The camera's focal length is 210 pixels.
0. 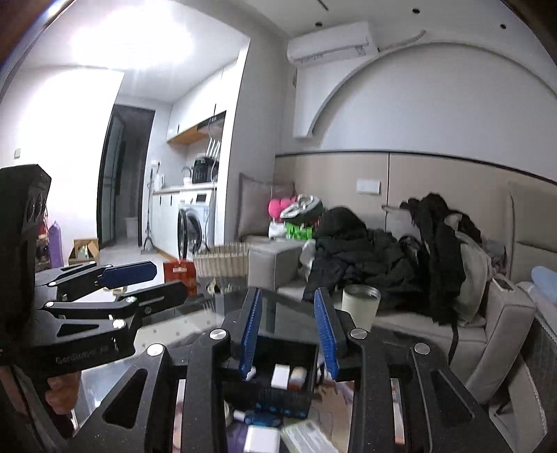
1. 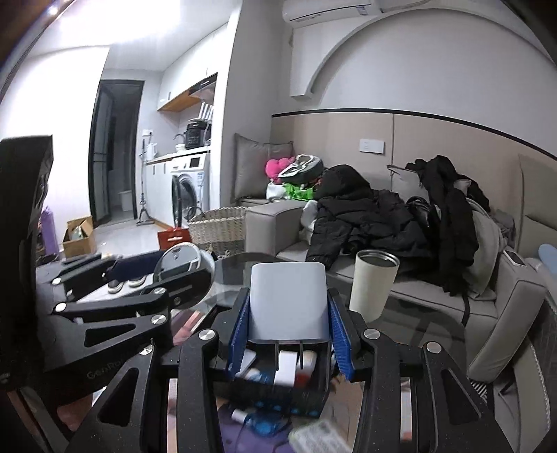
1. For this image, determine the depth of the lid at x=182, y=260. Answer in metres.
Approximately 0.16 m
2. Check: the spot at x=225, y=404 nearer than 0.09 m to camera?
No
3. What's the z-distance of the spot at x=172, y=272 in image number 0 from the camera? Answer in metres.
Approximately 1.43 m
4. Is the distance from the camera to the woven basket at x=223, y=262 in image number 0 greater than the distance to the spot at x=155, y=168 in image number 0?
No
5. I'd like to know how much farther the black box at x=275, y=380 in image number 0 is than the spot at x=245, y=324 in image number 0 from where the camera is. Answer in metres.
Approximately 0.19 m
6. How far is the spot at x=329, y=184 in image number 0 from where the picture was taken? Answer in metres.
Approximately 1.63 m
